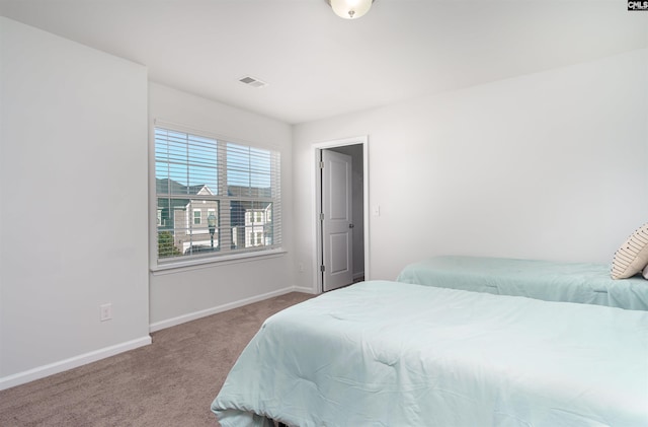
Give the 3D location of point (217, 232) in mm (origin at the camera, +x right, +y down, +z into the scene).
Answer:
(-1209, 218, 3820)

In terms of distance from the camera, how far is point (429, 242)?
12.1 feet

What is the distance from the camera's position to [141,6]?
2094 mm

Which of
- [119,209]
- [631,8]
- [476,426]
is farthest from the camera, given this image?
[119,209]

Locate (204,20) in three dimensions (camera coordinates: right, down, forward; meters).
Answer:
(-0.79, -1.27, 2.23)

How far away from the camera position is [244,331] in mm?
3170

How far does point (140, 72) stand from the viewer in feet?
9.47

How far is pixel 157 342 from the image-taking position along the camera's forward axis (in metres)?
2.94

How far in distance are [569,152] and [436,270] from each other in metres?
1.60

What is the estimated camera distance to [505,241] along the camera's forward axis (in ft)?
10.7

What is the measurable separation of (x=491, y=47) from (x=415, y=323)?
2.29 meters

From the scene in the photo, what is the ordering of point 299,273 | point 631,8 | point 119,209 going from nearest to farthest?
1. point 631,8
2. point 119,209
3. point 299,273

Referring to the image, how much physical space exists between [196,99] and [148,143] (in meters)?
0.76

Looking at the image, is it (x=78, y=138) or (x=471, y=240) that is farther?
(x=471, y=240)

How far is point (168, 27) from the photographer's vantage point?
2312mm

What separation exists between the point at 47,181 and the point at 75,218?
12.4 inches

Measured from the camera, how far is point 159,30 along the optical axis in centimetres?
235

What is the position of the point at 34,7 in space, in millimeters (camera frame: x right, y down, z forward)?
(-1793, -1275, 2094)

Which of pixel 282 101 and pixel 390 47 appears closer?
pixel 390 47

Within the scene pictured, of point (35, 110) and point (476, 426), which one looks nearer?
point (476, 426)

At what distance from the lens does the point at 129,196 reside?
2826mm

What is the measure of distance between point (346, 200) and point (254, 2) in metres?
3.44

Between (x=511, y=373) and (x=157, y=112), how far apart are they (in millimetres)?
3455
